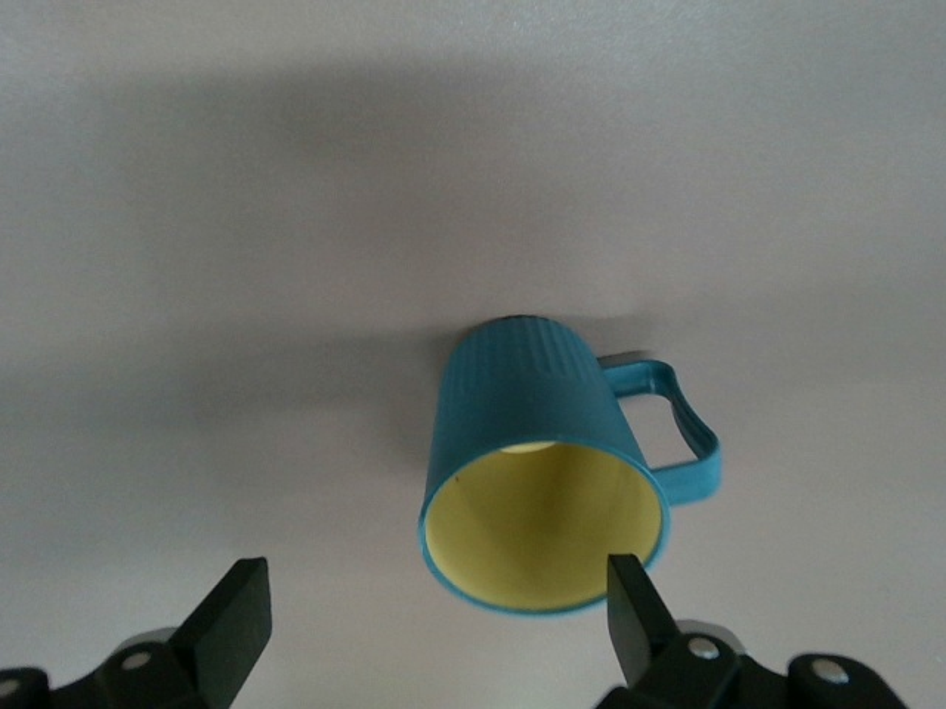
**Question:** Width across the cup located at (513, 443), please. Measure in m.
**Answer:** 0.10 metres

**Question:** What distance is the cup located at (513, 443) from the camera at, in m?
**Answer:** 0.17 metres

